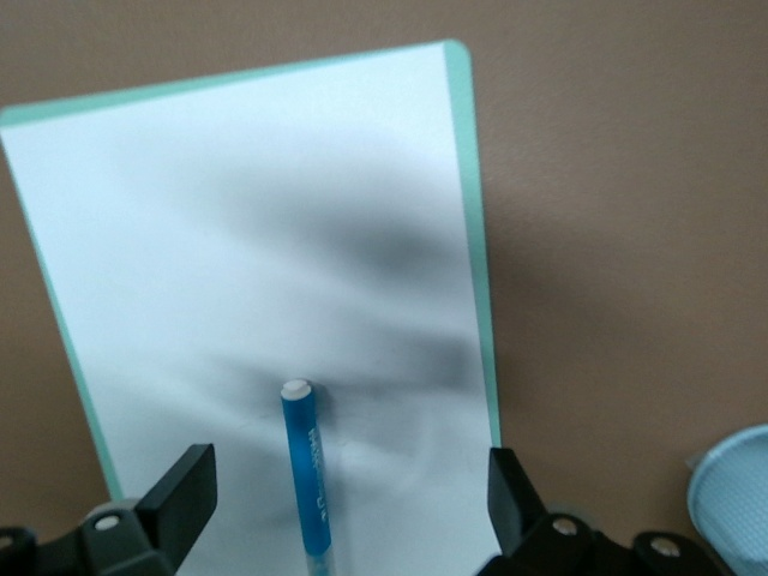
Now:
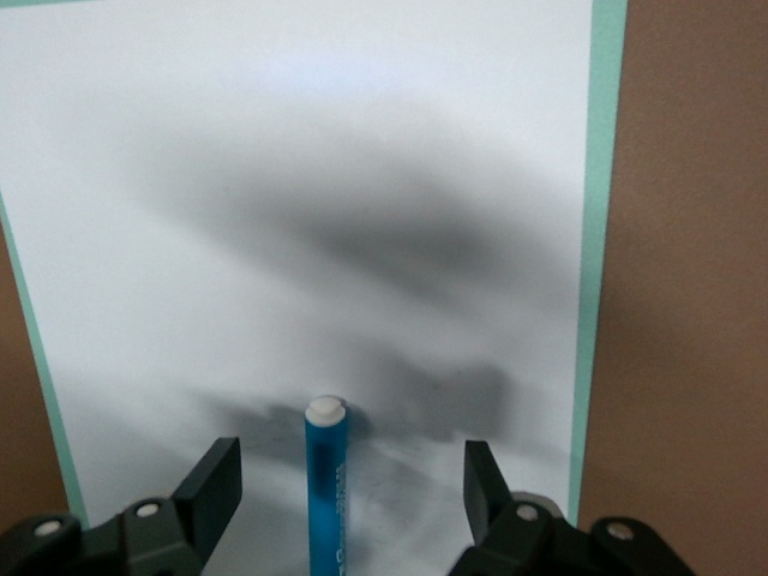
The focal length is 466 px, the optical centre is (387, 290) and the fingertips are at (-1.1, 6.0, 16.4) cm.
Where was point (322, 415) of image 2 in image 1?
[292, 392]
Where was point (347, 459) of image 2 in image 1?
[318, 423]
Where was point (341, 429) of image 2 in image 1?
[309, 401]
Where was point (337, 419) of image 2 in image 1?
[304, 394]
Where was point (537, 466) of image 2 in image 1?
[462, 411]
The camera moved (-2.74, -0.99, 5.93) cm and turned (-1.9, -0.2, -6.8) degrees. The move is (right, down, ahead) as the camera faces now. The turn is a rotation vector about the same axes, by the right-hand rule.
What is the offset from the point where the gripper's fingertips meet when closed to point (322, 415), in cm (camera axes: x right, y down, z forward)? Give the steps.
In image 1: (292, 392)
Lens distortion: small
With the camera's turn undone = (292, 392) rotated by (1.9, 0.2, 6.8) degrees = (284, 364)
Parallax in y = 364 - 415 = -51 px
Pixels from centre = 364 - 290 = 74 px
Depth = (focal length * move down - pixels from centre * move ahead) / parallax = (466 * (-0.99) - 74 * 5.93) / (-51) = (-461.34 - 438.82) / (-51) = -900.16 / (-51) = 17.7 cm
Right of the camera = (x - centre x) * depth / focal length = (322 - 387) * 17.7 / 466 = -2.5 cm
Down from the camera = (y - centre y) * depth / focal length = (415 - 290) * 17.7 / 466 = 4.7 cm
From the fingertips = (right, down, depth) - fingertips = (-2.5, 4.7, 17.7) - (-1.1, 6.0, 16.4) = (-1.4, -1.3, 1.3) cm
If I closed now, would that point be between the fingertips? maybe
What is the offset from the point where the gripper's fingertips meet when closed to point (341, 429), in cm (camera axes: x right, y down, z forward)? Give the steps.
In image 1: (309, 401)
Lens distortion: small
With the camera's turn undone = (309, 401) rotated by (1.9, 0.2, 6.8) degrees = (300, 375)
Parallax in y = 375 - 429 = -54 px
Pixels from centre = 375 - 290 = 85 px
Depth = (focal length * move down - pixels from centre * move ahead) / parallax = (466 * (-0.99) - 85 * 5.93) / (-54) = (-461.34 - 504.05) / (-54) = -965.39 / (-54) = 17.9 cm
Right of the camera = (x - centre x) * depth / focal length = (341 - 387) * 17.9 / 466 = -1.8 cm
Down from the camera = (y - centre y) * depth / focal length = (429 - 290) * 17.9 / 466 = 5.3 cm
From the fingertips = (right, down, depth) - fingertips = (-1.8, 5.3, 17.9) - (-1.1, 6.0, 16.4) = (-0.7, -0.7, 1.5) cm
If I closed now, would that point be between the fingertips? no
